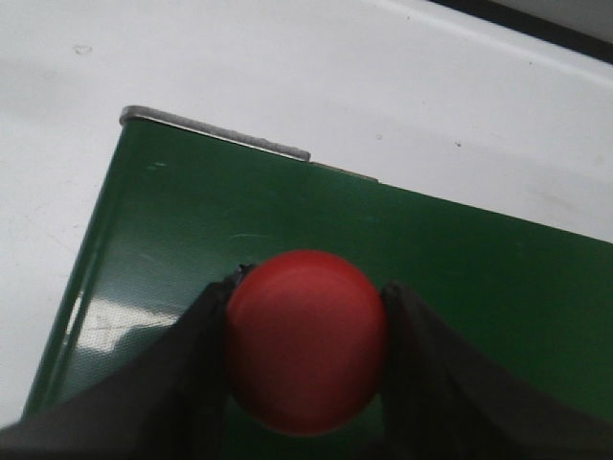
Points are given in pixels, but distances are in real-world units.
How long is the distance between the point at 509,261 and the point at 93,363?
177mm

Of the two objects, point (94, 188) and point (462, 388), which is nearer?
point (462, 388)

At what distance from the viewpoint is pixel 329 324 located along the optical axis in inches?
4.04

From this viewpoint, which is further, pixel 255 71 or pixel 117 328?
pixel 255 71

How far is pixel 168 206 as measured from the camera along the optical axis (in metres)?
0.188

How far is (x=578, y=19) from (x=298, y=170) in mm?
273

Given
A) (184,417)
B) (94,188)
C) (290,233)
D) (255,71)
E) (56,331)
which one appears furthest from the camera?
(255,71)

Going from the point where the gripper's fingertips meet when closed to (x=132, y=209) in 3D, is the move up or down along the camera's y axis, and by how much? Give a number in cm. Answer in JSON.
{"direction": "up", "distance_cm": 3.3}

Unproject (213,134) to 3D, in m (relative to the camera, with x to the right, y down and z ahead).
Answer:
(-0.040, -0.032, 0.201)

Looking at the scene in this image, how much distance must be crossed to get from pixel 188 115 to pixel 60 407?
0.760 feet

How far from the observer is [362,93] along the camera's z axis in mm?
308

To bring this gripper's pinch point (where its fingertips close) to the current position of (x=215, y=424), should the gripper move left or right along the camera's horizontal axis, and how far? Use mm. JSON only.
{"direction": "left", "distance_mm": 17}

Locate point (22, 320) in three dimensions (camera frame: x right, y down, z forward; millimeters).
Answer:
(-136, 53, 228)

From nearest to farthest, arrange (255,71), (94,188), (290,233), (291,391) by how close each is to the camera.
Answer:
(291,391), (290,233), (94,188), (255,71)

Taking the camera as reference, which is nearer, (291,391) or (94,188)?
(291,391)

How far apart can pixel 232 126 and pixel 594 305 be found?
8.25 inches

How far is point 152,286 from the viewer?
7.05 inches

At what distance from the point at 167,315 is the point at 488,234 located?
14.5 cm

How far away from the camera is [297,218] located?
0.655 feet

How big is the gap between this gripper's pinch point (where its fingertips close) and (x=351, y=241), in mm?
90

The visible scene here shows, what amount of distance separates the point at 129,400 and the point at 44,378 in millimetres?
124

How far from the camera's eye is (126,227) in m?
0.183

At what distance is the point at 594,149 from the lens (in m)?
0.339

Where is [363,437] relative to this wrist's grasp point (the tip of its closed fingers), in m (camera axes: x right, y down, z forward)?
(0.022, 0.054, 0.066)

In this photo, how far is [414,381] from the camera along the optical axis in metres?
0.084

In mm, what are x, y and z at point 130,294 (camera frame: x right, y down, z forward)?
(-66, 31, 176)

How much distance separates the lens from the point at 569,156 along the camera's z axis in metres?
0.333
